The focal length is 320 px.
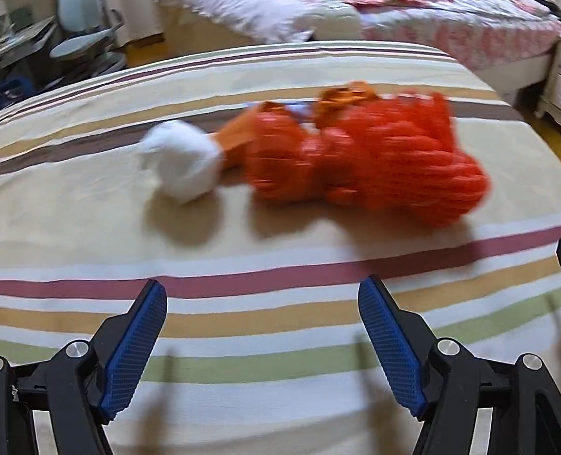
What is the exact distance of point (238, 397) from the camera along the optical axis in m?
0.113

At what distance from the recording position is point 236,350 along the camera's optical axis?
12.7cm

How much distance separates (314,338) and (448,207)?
0.277ft

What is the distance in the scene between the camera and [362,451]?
9.7 centimetres

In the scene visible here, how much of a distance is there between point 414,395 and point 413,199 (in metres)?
0.091

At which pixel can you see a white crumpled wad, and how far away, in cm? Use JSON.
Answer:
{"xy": [179, 163], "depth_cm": 14.9}

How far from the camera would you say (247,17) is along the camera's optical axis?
59.3 cm

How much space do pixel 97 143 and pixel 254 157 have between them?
0.549 ft

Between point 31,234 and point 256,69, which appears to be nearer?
point 31,234

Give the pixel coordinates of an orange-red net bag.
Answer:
(367, 166)

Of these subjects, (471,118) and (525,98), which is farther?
(525,98)

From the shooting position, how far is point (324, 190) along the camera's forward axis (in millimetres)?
167

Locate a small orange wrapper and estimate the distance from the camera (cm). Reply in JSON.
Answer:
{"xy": [346, 95], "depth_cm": 18.9}

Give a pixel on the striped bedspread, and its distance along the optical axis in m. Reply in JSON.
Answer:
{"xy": [206, 322], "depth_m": 0.135}

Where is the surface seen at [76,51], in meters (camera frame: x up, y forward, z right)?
(1.110, 1.507, -1.302)

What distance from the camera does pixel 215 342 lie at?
0.422 ft

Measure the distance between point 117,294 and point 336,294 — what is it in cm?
10.7

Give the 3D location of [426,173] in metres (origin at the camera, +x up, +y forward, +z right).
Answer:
(0.022, 0.126, 0.063)

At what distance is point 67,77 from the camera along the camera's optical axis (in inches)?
72.25

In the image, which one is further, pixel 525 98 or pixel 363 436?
pixel 525 98

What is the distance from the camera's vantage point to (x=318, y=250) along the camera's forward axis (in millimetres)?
157
